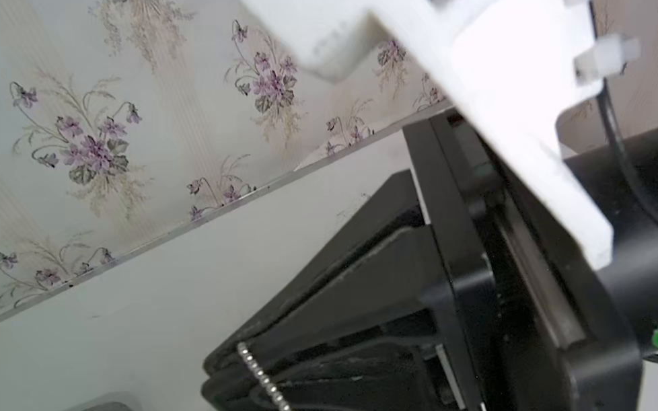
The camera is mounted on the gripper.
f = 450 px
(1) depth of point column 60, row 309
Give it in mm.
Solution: 622
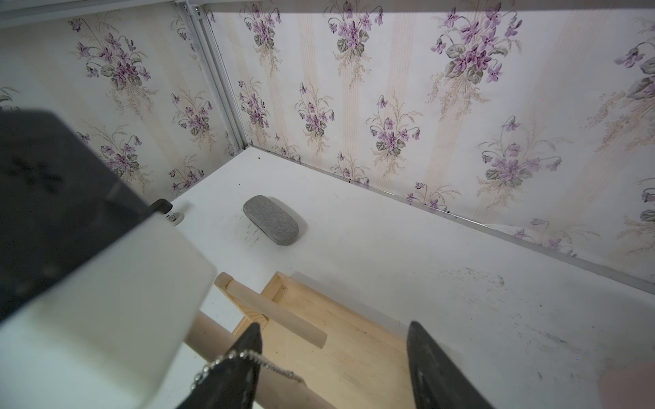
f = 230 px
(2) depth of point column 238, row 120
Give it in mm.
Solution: 781
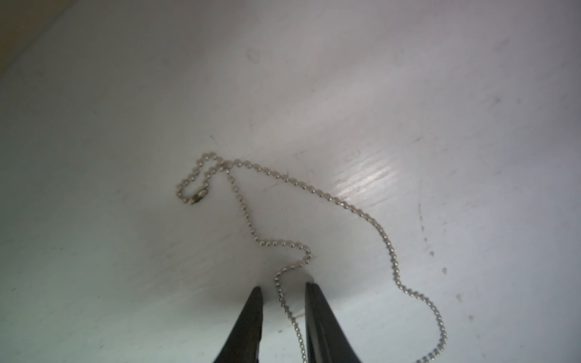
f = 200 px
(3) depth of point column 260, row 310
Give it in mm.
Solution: 87
